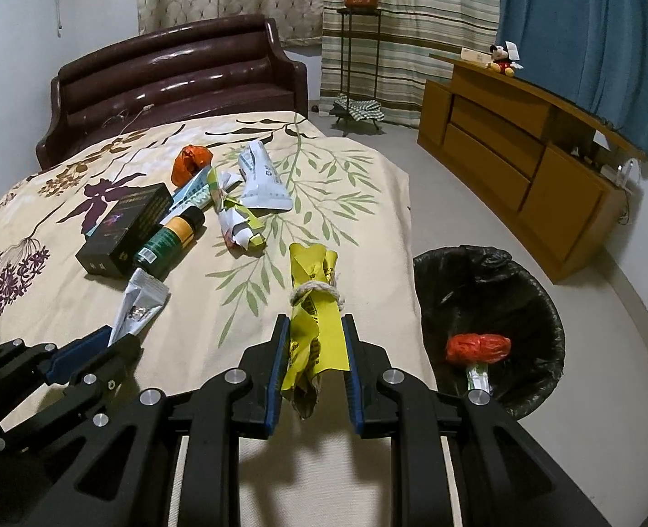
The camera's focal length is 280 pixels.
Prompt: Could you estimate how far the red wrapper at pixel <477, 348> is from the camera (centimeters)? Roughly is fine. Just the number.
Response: 34

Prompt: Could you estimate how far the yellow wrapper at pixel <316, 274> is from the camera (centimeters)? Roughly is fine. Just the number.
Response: 13

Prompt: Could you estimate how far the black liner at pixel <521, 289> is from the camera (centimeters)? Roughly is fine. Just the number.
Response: 33

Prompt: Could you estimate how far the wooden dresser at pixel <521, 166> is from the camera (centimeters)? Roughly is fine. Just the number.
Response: 100

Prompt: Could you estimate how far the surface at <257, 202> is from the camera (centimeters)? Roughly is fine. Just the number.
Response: 22

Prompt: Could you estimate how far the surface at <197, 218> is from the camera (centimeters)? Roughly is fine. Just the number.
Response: 21

